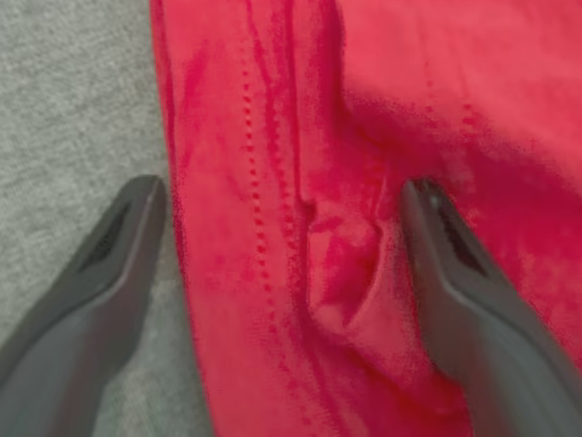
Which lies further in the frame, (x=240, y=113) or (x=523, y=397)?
(x=240, y=113)

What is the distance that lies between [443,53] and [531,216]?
1.26 inches

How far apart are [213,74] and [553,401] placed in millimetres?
73

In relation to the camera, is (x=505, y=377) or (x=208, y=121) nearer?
(x=505, y=377)

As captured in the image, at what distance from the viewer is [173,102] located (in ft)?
0.331

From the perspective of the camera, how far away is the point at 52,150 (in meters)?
0.093

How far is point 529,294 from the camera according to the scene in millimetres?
102

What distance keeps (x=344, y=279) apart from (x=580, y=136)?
0.049m

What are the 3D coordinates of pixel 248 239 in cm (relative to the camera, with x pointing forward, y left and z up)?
(9.8, 0.7, -0.3)

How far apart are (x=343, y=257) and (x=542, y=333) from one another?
0.032 metres

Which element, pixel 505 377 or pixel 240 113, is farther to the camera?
pixel 240 113

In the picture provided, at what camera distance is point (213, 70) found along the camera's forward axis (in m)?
0.104

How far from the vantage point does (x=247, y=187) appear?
100 millimetres

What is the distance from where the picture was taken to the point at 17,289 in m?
0.085

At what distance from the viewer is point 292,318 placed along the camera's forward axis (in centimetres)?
9.5

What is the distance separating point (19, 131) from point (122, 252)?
0.030m

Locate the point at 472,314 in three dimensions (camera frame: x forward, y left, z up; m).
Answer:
(0.080, -0.024, -0.012)

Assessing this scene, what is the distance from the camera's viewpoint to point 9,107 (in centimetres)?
9.4

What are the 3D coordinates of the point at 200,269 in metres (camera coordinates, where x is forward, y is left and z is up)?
(0.095, 0.015, -0.008)

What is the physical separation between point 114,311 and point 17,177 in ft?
0.097

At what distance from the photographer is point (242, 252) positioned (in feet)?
0.318
